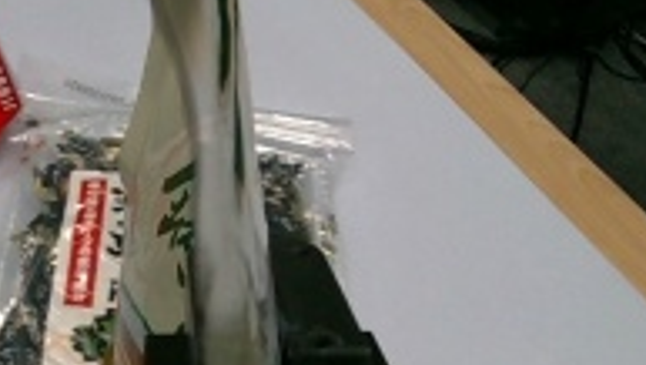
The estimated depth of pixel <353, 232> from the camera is 397 mm.
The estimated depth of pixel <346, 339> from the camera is 83 mm.
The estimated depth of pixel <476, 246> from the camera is 414 mm.
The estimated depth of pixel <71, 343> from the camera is 291 mm.
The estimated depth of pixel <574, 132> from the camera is 1638 mm.
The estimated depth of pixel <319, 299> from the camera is 92 mm.
